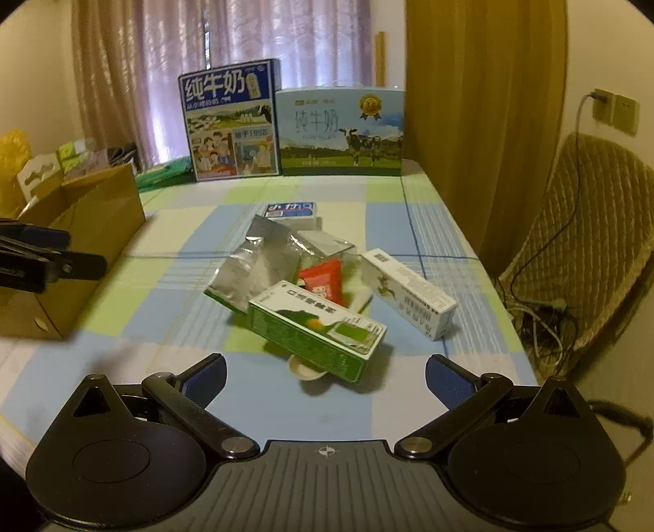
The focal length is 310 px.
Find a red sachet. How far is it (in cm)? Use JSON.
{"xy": [323, 280], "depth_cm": 32.2}
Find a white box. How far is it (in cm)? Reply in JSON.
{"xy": [408, 296], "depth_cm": 30.6}
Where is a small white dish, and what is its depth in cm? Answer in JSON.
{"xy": [304, 370], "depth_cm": 25.6}
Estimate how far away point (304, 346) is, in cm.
25.1
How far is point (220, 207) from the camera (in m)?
0.57
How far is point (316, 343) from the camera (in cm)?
24.4
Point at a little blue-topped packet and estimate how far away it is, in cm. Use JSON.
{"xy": [292, 213], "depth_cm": 46.0}
